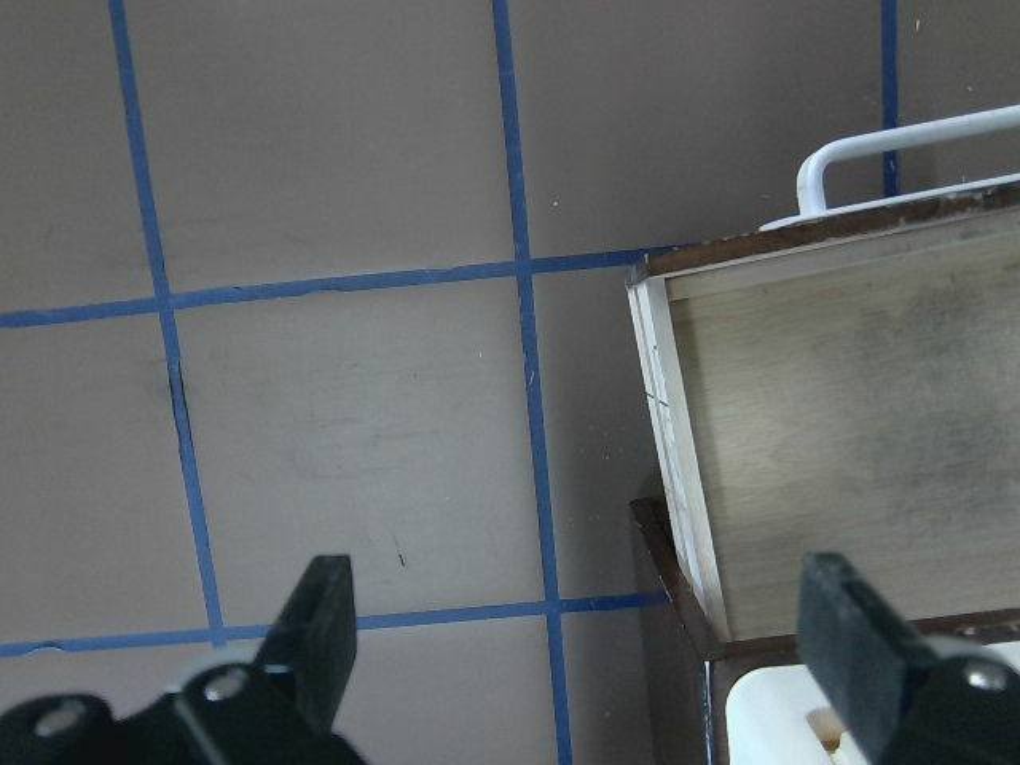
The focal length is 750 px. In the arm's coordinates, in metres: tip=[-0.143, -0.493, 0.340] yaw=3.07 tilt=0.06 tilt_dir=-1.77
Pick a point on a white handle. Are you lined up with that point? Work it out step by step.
White handle: pixel (993, 120)
Going straight down, the gripper lands at: (547, 364)
Offset right in the picture ≈ 0.198 m
Offset up in the picture ≈ 0.127 m
Picture right, in the arm's axes = (cos(yaw), sin(yaw)) = (cos(3.07), sin(3.07)) = (-0.997, 0.072)
Picture up, in the arm's axes = (-sin(yaw), cos(yaw)) = (-0.072, -0.997)
Move = offset right · picture right + offset up · picture up = 0.198 · (-0.997, 0.072) + 0.127 · (-0.072, -0.997) = (-0.207, -0.112) m
Goal = tip + move = (-0.143, -0.493) + (-0.207, -0.112) = (-0.350, -0.605) m
Length of the move = √((-0.207)² + (-0.112)²) = 0.235 m
Lined up (within 0.02 m)? 0.235 ≥ 0.02, so no
